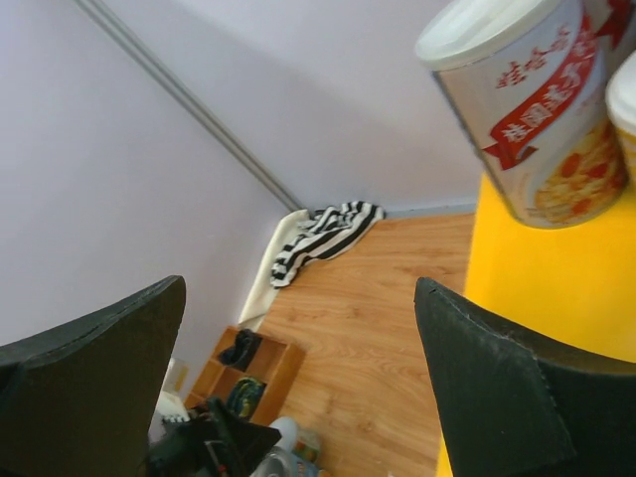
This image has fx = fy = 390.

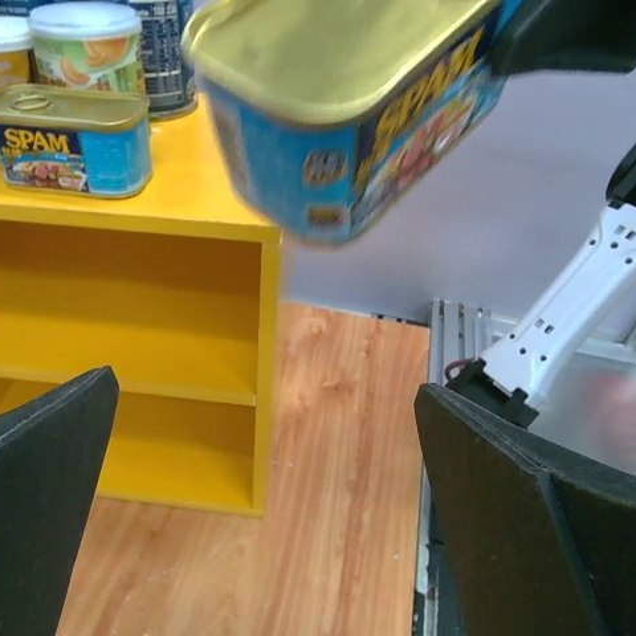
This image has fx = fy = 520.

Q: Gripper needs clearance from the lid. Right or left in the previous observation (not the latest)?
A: Left.
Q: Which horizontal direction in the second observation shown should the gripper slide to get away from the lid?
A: Right.
